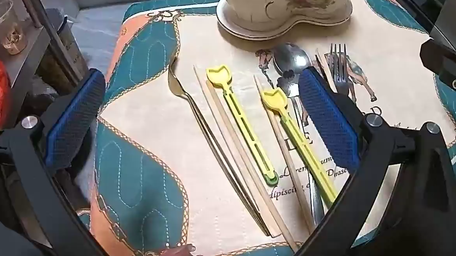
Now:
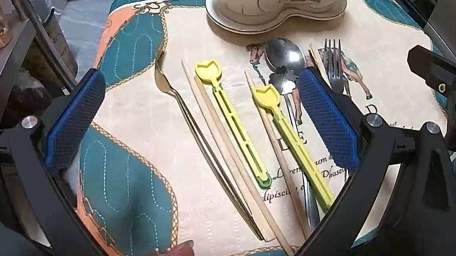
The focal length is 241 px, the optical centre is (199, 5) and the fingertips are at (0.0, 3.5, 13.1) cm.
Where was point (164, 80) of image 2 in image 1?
[177, 84]
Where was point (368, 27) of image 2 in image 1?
[373, 31]
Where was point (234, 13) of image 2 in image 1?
[243, 20]
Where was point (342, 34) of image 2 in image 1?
[347, 39]
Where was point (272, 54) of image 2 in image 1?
[279, 59]
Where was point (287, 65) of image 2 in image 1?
[294, 69]
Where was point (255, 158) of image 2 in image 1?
[263, 157]
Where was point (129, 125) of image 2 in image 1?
[143, 126]
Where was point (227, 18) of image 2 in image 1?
[237, 26]
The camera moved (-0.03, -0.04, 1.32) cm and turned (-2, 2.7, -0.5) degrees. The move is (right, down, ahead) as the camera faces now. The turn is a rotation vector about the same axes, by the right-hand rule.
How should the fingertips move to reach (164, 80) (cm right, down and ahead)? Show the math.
In image 1: (177, 84)
Lens distortion: small
Corrected for the turn = (177, 84) rotated by (2, -2.7, 0.5) degrees = (165, 75)
Shift in y = 75 - 80 = -5 px, too small to triangulate
Depth by eye: about 22.9 cm
Right of the camera: about -3.5 cm
Down from the camera: about 7.4 cm
From the fingertips = (right, down, depth) - fingertips = (-3.5, 7.4, 22.9) - (0.0, 3.5, 13.1) = (-3.5, 3.9, 9.8) cm
Between the fingers? no
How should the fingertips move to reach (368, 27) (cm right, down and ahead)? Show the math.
In image 1: (373, 31)
Lens distortion: too large to triangulate
Depth by eye: about 26.2 cm
Right of the camera: about 22.4 cm
Down from the camera: about 2.9 cm
From the fingertips = (right, down, depth) - fingertips = (22.4, 2.9, 26.2) - (0.0, 3.5, 13.1) = (22.4, -0.6, 13.1) cm
Between the fingers? no
